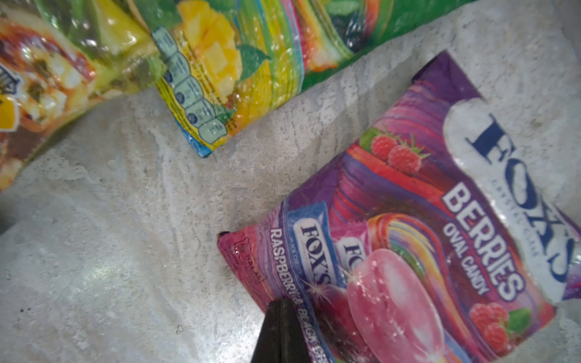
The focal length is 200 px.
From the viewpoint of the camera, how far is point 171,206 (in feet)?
0.364

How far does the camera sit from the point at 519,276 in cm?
8.3

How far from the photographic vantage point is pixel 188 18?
0.075 m

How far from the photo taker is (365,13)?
81 millimetres

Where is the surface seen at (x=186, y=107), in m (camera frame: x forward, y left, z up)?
(0.087, 0.041, 0.034)

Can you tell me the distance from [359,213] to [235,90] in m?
0.070

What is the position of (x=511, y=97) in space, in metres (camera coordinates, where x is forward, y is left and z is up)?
(0.111, -0.126, 0.048)

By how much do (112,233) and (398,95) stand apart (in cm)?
17.1

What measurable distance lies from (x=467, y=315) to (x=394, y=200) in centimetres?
5.3

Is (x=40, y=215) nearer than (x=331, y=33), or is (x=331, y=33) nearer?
(x=331, y=33)

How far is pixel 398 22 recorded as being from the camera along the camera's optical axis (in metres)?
0.086

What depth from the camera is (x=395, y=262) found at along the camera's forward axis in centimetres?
8.2

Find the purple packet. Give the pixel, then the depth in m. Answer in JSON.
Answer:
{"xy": [424, 235], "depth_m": 0.082}

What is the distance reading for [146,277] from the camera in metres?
0.113

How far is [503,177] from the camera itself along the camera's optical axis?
0.083 metres

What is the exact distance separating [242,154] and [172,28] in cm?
5.5

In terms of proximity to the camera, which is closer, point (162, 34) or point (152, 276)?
point (162, 34)
